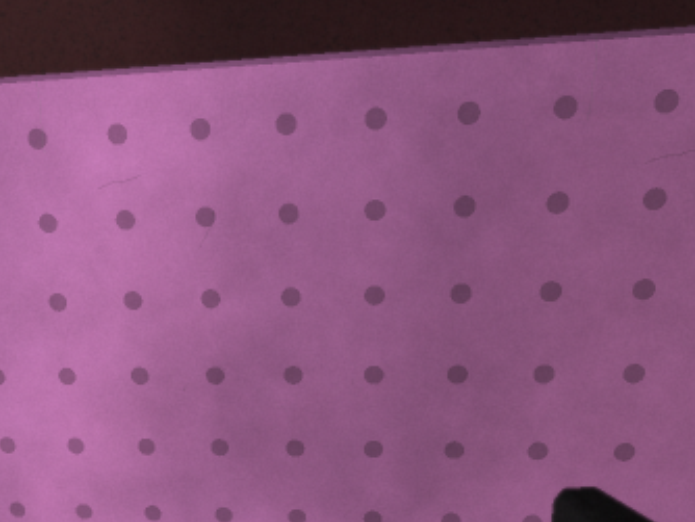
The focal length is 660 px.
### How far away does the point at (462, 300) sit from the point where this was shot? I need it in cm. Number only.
20.4

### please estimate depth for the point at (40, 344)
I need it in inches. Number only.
8.0

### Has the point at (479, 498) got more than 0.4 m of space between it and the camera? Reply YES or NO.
NO

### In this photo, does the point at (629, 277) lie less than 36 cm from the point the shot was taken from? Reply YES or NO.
YES

